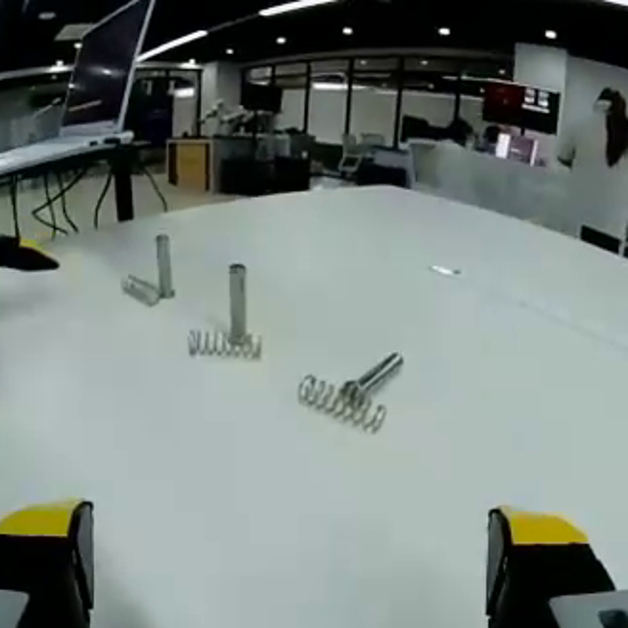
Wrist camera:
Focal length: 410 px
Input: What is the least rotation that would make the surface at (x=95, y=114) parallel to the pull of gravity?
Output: around 12 deg
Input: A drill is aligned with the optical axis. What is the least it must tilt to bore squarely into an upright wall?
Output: around 26 deg
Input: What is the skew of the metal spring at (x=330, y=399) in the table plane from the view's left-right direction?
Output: around 33 deg
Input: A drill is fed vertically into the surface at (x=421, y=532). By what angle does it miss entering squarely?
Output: around 0 deg
